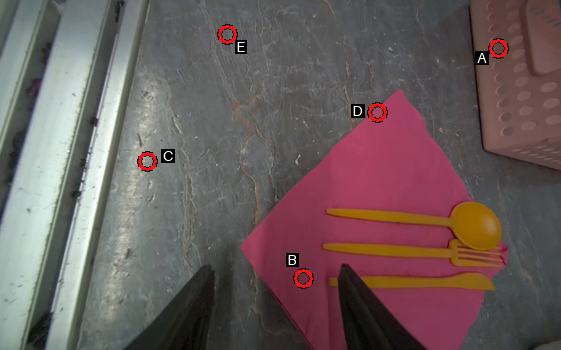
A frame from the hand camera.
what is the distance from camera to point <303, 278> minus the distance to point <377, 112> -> -4.2 cm.
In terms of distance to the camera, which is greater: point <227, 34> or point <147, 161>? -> Point <227, 34>.
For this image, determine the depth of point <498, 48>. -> 21.8 cm.
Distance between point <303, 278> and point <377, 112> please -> 14.8 cm.
